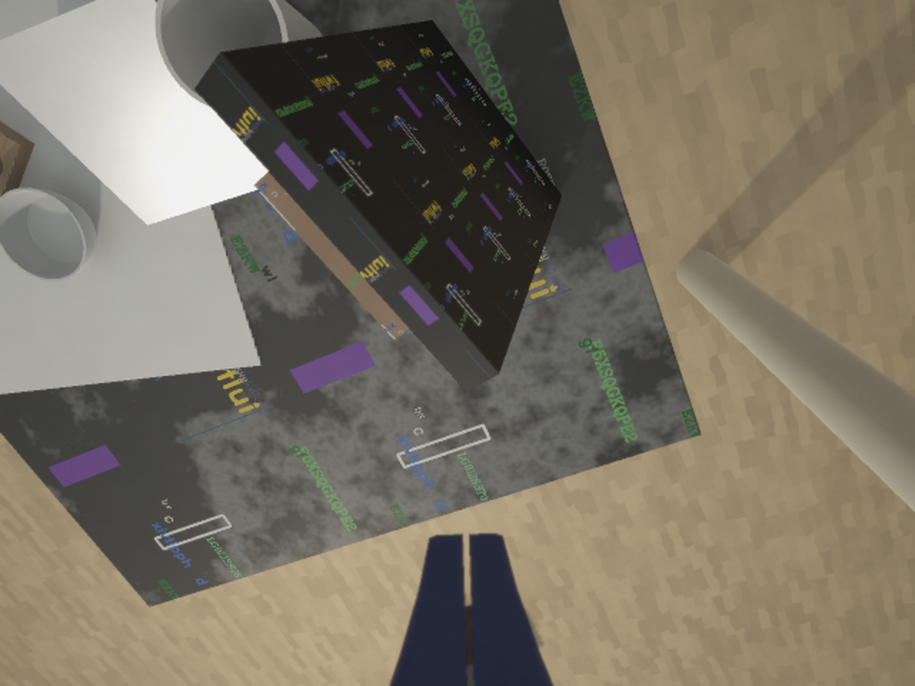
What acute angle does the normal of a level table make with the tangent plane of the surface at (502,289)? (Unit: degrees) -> 14 degrees
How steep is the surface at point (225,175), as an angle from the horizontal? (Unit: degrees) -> 33 degrees
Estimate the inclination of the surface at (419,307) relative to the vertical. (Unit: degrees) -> 76 degrees
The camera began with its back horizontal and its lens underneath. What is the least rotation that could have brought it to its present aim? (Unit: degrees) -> 23 degrees
